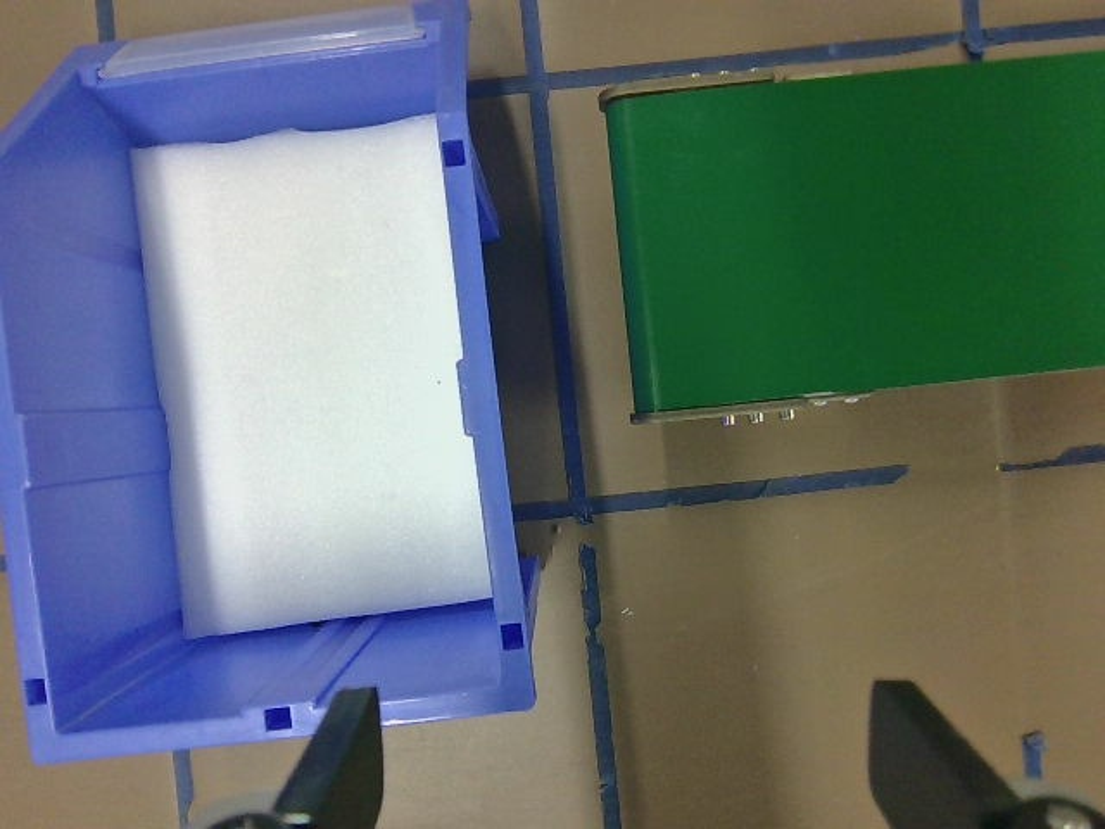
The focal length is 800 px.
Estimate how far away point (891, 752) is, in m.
0.131
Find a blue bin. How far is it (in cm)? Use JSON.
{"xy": [116, 683], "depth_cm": 35.6}
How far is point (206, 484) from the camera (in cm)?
40.9
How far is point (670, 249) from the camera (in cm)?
37.3
